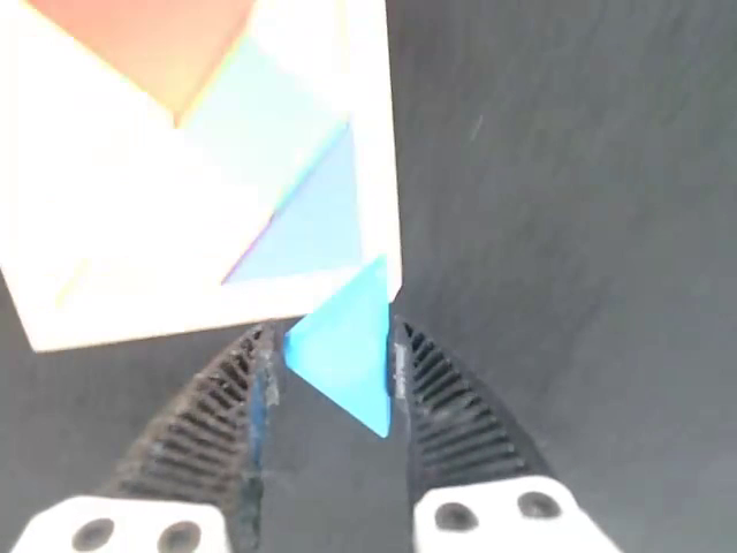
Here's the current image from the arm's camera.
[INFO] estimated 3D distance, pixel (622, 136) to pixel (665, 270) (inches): 2.3
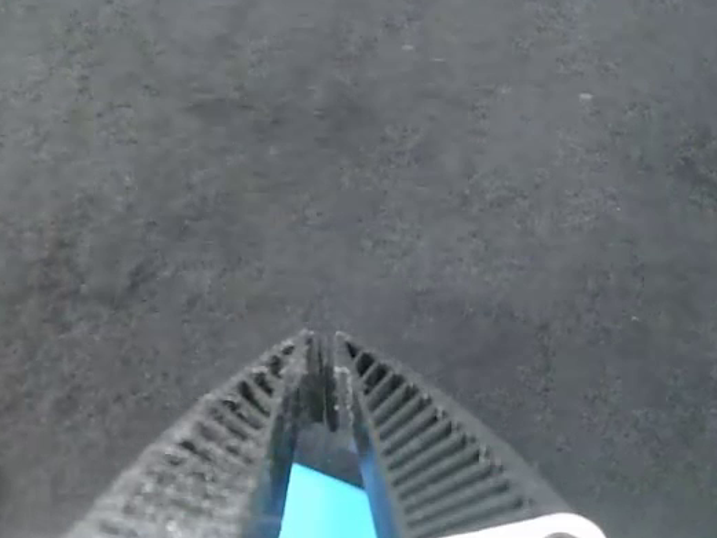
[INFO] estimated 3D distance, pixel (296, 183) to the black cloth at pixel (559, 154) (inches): 2.6
